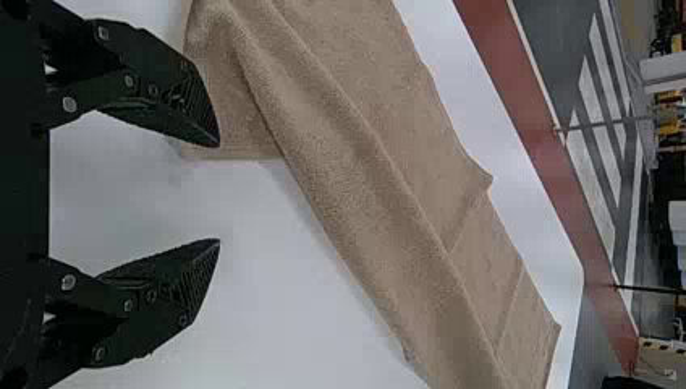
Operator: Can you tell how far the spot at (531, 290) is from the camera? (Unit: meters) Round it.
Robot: 0.60
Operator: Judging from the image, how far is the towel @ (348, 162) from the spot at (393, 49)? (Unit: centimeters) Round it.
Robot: 15
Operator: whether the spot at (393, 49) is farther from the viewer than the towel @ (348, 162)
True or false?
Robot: true
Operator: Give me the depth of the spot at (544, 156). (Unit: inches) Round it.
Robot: 119
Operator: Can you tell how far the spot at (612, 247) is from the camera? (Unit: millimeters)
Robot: 4578
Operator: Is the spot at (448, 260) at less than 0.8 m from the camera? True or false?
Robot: true
